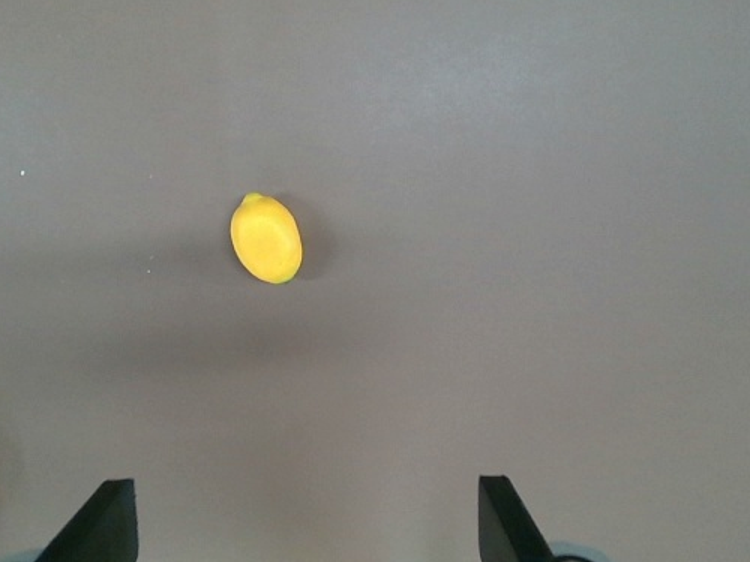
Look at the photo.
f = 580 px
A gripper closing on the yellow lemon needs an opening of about 6 centimeters.
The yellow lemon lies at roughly 54 centimeters from the camera.
